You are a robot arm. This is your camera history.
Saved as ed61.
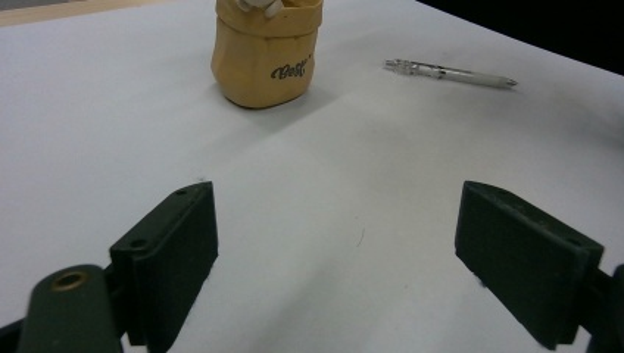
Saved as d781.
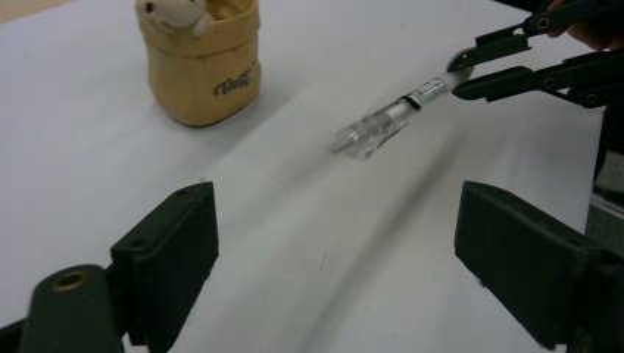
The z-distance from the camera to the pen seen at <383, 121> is 0.14 m.
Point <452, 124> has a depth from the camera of 0.28 m.
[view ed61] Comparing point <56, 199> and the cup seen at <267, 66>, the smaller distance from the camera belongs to point <56, 199>.
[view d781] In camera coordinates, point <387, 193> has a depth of 0.22 m.
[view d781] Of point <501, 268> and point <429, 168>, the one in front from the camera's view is point <501, 268>.
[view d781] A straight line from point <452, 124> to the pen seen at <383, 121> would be 0.16 m long.
